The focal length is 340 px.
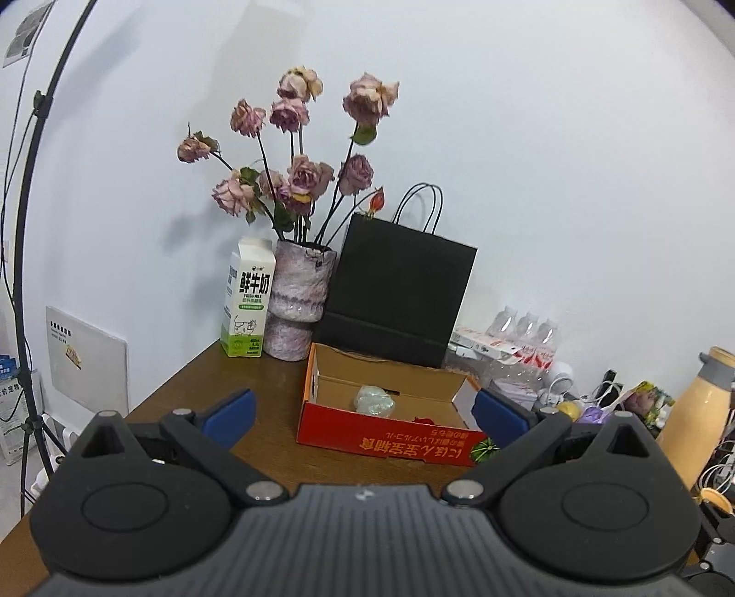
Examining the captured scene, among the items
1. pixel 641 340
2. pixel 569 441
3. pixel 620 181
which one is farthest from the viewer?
pixel 641 340

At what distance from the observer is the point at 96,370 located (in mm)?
848

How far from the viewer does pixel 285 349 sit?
0.702m

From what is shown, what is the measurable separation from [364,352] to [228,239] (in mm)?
424

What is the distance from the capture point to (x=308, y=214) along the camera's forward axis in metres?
0.599

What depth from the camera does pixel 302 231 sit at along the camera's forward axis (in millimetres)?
636

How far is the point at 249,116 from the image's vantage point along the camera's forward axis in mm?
520

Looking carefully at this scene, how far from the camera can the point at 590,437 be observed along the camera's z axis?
8.0cm

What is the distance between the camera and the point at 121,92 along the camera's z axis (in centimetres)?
67.3

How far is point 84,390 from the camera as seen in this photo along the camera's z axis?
0.867 meters

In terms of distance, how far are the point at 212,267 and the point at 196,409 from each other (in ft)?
1.437

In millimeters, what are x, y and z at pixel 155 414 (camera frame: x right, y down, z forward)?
(-297, 152, 400)

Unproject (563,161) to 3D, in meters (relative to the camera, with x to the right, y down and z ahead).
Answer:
(0.500, -0.368, 0.709)

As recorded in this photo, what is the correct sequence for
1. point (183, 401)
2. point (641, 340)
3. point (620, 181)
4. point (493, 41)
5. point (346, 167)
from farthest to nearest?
point (641, 340) → point (620, 181) → point (493, 41) → point (346, 167) → point (183, 401)

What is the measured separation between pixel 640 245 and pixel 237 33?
4.142 feet

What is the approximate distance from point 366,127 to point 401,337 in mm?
405

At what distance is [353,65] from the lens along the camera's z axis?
26.57 inches

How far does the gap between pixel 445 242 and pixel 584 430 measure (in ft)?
1.954

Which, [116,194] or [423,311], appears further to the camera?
[116,194]

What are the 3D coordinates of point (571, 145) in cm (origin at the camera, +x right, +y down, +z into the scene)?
(52.9, -41.5, 69.8)

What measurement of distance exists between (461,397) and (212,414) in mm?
652

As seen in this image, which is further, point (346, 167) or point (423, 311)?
point (423, 311)
